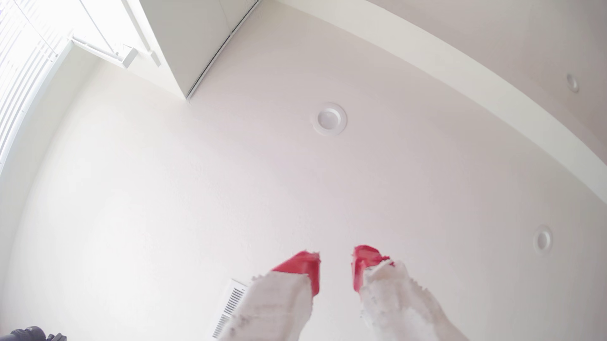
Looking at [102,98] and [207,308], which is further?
[102,98]

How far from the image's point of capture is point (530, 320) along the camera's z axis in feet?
4.378

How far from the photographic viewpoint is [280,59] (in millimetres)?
1623

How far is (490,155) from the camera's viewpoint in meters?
1.536

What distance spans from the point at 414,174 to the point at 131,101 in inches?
50.07

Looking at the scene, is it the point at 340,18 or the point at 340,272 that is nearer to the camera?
the point at 340,272

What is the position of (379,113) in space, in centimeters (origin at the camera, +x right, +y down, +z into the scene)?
(24.5, -26.6, 156.3)

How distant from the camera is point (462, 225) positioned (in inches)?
56.88

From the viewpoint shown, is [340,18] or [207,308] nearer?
[207,308]

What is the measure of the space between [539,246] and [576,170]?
1.547ft

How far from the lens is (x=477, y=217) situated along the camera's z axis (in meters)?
1.456

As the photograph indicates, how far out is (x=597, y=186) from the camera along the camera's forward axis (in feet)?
4.880

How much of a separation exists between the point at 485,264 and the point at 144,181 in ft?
4.658

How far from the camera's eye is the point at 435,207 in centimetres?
146.1

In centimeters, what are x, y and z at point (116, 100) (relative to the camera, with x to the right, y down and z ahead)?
(-94.3, -36.6, 156.1)

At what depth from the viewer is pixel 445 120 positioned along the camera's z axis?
157.2 centimetres

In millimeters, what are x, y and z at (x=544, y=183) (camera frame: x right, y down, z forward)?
(1034, 25, 1511)

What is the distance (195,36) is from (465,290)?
56.82 inches

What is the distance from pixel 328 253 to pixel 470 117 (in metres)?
0.849

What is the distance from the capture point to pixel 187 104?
1.554m

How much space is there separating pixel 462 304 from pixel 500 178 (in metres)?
0.557
